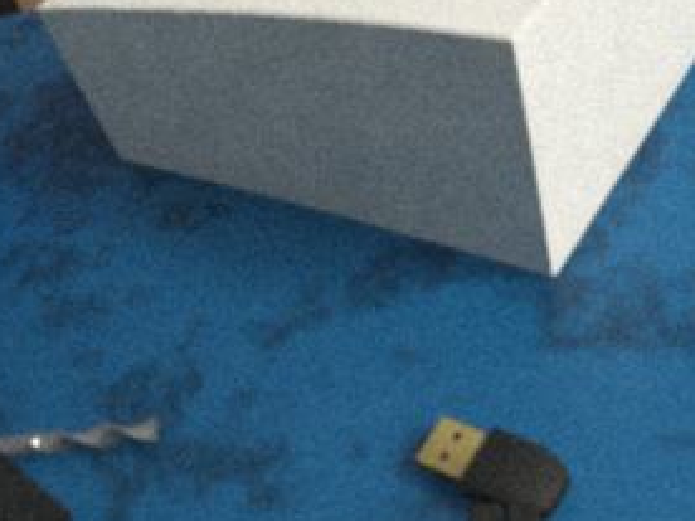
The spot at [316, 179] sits 232 millimetres from the camera.
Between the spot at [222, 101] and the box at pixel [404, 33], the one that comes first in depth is the box at pixel [404, 33].
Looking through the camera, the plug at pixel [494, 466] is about 158 millimetres away.
